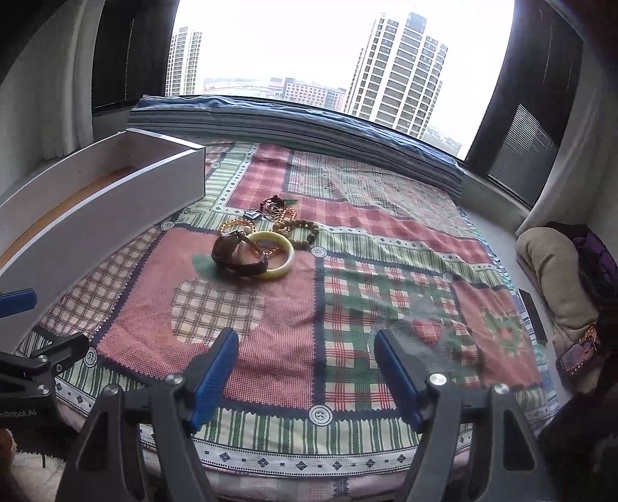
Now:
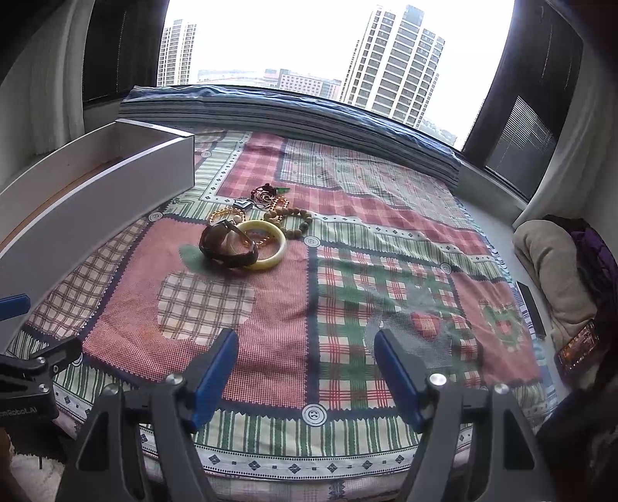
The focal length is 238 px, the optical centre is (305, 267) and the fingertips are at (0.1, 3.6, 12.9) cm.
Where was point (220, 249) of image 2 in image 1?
[231, 258]
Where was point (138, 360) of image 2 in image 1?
[152, 362]
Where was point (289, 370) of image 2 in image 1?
[297, 373]
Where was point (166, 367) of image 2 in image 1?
[180, 369]
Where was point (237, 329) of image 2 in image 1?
[248, 334]
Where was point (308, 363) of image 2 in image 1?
[315, 366]
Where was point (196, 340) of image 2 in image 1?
[209, 344]
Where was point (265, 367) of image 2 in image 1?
[274, 370]
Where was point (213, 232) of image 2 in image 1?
[225, 242]
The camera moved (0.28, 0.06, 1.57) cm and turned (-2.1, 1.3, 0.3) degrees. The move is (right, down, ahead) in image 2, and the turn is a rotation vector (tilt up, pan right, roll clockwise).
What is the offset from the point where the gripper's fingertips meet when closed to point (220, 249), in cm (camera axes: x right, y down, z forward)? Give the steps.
Match in image 1: (231, 258)
Lens distortion: small
With the camera's turn undone = (231, 258) rotated by (2.1, -1.3, -0.3) degrees = (225, 250)
Disparity in x = 225 - 220 = 5 px, too small to triangulate
Depth by eye: about 27.5 cm
Right of the camera: about -10.3 cm
Down from the camera: about -2.2 cm
From the fingertips = (right, down, depth) - fingertips = (-10.3, -2.2, 27.5) - (0.1, 3.6, 12.9) = (-10.4, -5.8, 14.6) cm
Is that point where the fingertips would close? no
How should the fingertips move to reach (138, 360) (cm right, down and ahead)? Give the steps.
Match in image 1: (152, 362)
Lens distortion: too large to triangulate
Depth by eye: about 17.0 cm
Right of the camera: about -15.7 cm
Down from the camera: about 8.7 cm
From the fingertips = (right, down, depth) - fingertips = (-15.7, 8.7, 17.0) - (0.1, 3.6, 12.9) = (-15.8, 5.1, 4.1) cm
Is that point where the fingertips would close? no
